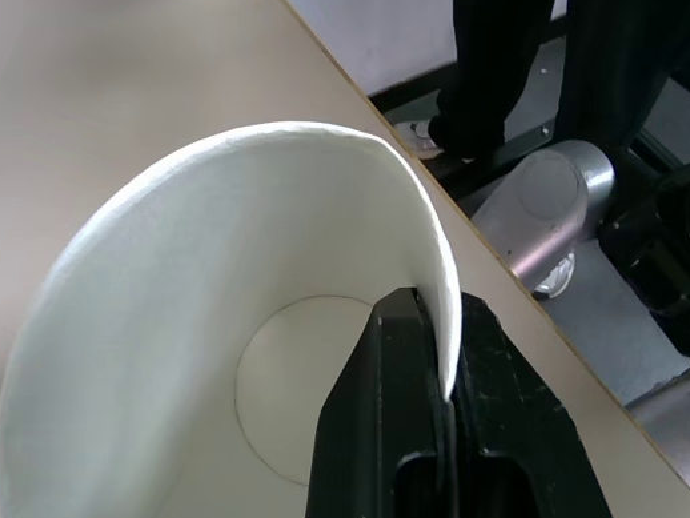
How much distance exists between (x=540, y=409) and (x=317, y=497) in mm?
28

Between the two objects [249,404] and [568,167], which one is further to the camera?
[568,167]

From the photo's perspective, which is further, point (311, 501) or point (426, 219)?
point (426, 219)

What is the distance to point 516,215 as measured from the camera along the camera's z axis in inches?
15.98

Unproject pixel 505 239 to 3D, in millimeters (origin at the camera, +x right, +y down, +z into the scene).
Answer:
(124, -15, 403)

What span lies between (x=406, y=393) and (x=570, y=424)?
0.019m

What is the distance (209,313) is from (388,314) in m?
0.050

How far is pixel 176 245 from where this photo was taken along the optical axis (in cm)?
8.4

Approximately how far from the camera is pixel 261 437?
121 millimetres

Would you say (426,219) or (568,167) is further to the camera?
(568,167)

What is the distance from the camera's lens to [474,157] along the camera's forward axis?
1194 millimetres

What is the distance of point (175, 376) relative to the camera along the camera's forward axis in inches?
4.21

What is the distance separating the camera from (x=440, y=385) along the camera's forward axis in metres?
0.064

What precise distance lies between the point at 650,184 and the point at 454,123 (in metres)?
0.772

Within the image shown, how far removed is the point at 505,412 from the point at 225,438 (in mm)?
79

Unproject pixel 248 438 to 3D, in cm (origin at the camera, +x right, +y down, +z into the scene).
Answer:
(-2.2, 4.2, 12.1)

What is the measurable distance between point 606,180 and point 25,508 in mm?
399

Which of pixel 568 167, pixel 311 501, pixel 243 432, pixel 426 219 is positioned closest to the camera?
pixel 311 501

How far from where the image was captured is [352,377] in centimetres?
6.6

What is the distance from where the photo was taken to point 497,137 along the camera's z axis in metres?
1.118

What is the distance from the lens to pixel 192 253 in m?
0.089

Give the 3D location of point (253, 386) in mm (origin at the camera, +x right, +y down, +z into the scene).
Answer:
(-22, 31, 126)

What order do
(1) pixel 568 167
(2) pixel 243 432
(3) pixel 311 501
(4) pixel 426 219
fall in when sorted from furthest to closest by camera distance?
(1) pixel 568 167 → (2) pixel 243 432 → (4) pixel 426 219 → (3) pixel 311 501
